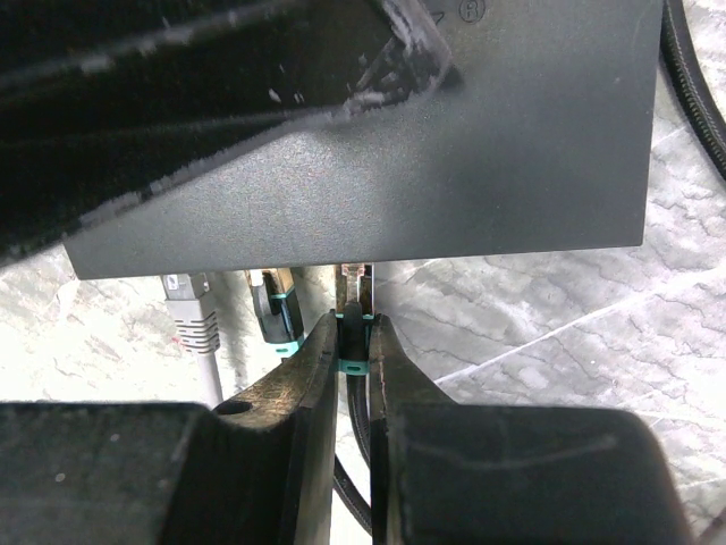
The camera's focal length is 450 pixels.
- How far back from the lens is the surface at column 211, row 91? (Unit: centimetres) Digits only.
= 6.1
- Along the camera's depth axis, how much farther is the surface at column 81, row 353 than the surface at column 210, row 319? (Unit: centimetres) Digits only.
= 3.7
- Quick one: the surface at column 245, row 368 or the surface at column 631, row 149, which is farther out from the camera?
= surface at column 245, row 368
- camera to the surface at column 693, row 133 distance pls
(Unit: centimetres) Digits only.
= 11.3
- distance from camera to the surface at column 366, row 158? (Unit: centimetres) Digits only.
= 10.6
